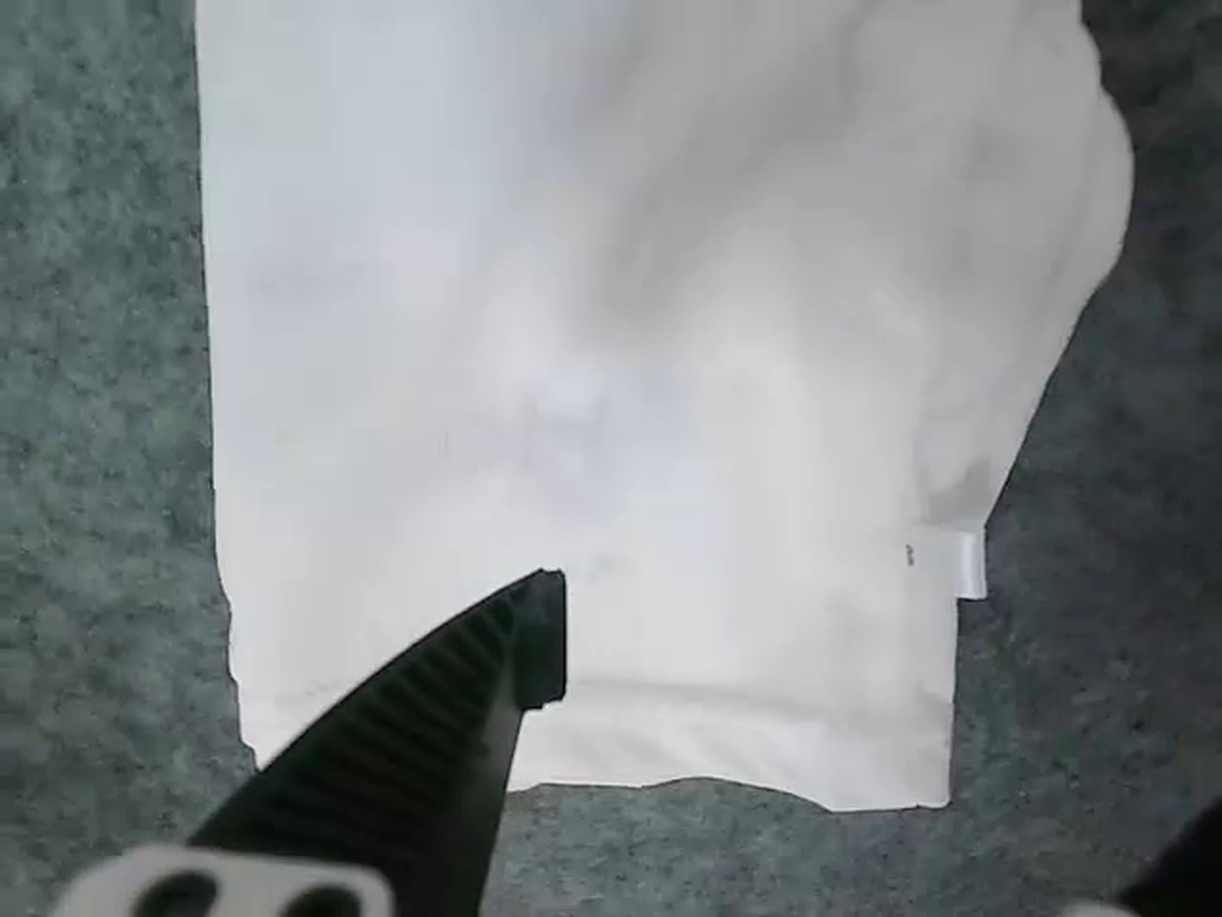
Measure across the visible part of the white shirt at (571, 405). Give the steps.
Physical size ≈ 16.5 cm
Edges: (212, 405), (1035, 405)
Size in the image = 1035 - 212 = 823 px
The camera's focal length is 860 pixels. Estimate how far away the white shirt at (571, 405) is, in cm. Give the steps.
Depth = focal length * physical size / size in the image = 860 * 16.5 / 823 = 17.2 cm
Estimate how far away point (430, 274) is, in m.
0.161
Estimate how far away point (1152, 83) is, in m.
0.147
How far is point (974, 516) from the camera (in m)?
0.176
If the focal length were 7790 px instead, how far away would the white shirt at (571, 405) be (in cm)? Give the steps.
Depth = focal length * physical size / size in the image = 7790 * 16.5 / 823 = 156.2 cm
